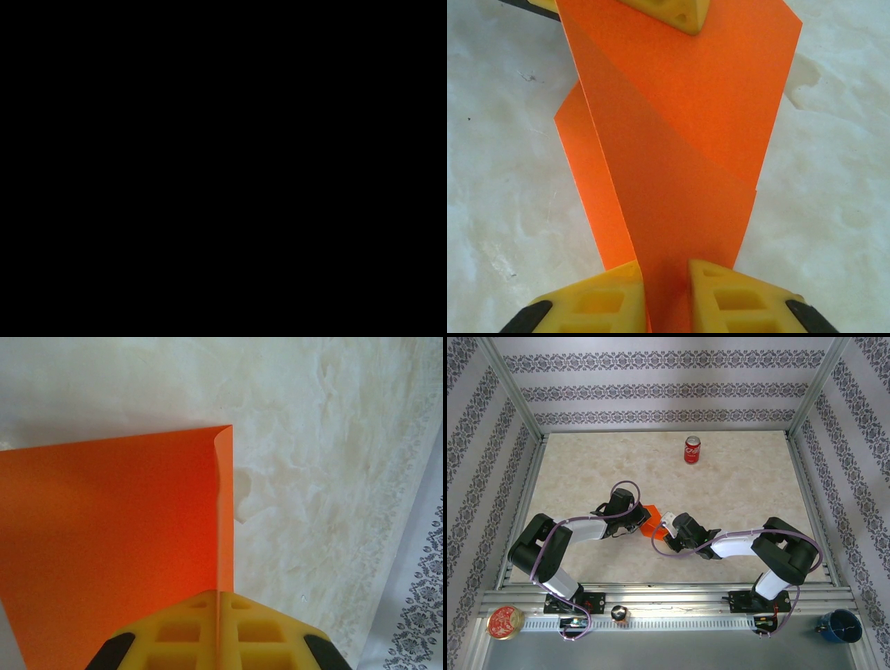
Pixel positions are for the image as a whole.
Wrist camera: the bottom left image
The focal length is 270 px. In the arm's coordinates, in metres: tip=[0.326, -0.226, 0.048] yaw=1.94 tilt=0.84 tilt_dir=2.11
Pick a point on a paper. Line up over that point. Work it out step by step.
Paper: pixel (118, 545)
Going straight down, the gripper lands at: (164, 571)
Offset right in the picture ≈ -0.018 m
Offset up in the picture ≈ 0.019 m
Picture right, in the arm's axes = (cos(yaw), sin(yaw)) = (cos(1.94), sin(1.94)) = (-0.361, 0.933)
Picture up, in the arm's axes = (-sin(yaw), cos(yaw)) = (-0.933, -0.361)
Move = offset right × picture right + offset up × picture up = -0.018 × (-0.361, 0.933) + 0.019 × (-0.933, -0.361) = (-0.011, -0.024) m
New position = tip + move = (0.326, -0.226) + (-0.011, -0.024) = (0.315, -0.250) m
Length of the move = √((-0.011)² + (-0.024)²) = 0.026 m
Lined up before moving (within 0.02 m)? 0.026 ≥ 0.02, so no
